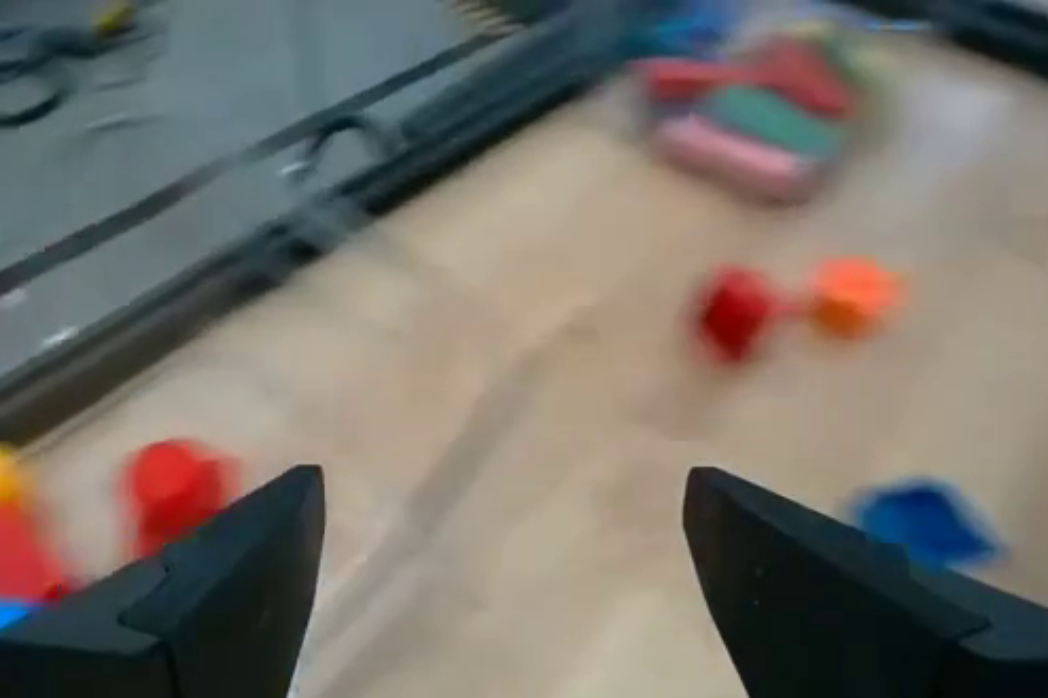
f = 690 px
Query: Would you mind estimating how wide the orange block located at [856, 293] is?
A) 3.5 cm B) 5.1 cm C) 7.3 cm
Result: A
Query: In the actual world, the blue block located at [917, 516] is how far from the orange block located at [856, 293]?
A) 5.6 cm B) 11.7 cm
Result: B
Query: What's the camera depth reading for the blue block located at [917, 516]?
A) 10.0 cm B) 15.7 cm C) 38.9 cm D) 24.7 cm
Result: D
